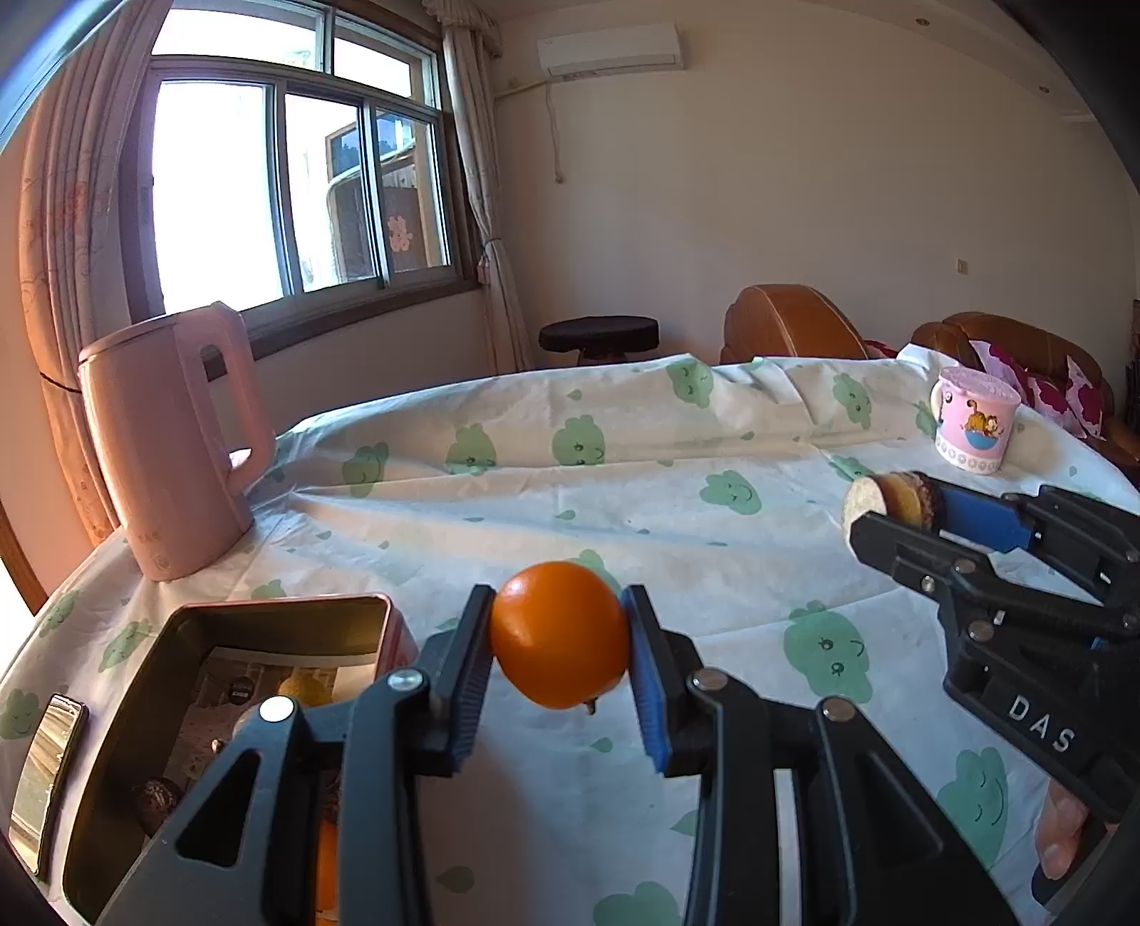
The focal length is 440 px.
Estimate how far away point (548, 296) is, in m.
2.364
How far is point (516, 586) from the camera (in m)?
0.104
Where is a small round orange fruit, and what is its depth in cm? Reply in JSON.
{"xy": [560, 635], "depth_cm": 9.4}
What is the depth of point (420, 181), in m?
1.729
